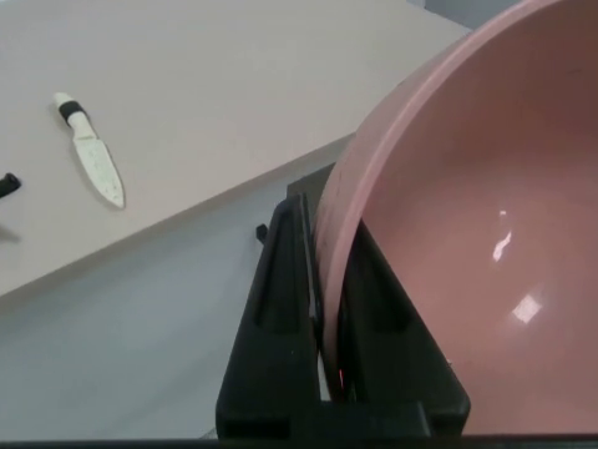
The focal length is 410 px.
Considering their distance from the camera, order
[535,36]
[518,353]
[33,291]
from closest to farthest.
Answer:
1. [535,36]
2. [518,353]
3. [33,291]

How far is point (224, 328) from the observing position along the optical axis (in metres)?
0.615

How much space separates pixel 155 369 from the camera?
0.556m

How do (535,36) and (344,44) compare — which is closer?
(535,36)

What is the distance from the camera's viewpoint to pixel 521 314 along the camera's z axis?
151mm

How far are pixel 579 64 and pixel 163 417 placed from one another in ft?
2.471

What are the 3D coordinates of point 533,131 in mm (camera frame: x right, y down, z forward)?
(76, -30, 135)

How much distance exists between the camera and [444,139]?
128 mm

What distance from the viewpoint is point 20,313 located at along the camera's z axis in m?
0.334

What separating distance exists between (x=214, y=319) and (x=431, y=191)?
488 mm

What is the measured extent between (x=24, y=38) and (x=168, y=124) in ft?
1.105

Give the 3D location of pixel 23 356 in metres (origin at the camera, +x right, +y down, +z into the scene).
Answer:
(-0.259, 0.124, 0.369)

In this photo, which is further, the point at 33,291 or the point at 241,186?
the point at 241,186

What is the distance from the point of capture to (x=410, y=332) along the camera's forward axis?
0.241 feet

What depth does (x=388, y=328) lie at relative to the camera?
0.247 ft

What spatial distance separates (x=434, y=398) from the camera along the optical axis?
6.4cm

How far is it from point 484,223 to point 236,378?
0.116 m

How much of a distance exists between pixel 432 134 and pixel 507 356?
0.086 metres

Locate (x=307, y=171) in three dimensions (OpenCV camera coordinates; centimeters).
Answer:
(0.9, -5.9, 45.9)

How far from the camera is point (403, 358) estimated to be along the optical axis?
6.9cm

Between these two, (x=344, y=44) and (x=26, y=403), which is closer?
(x=26, y=403)

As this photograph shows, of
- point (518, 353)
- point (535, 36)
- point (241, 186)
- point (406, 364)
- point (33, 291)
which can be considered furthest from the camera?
point (241, 186)
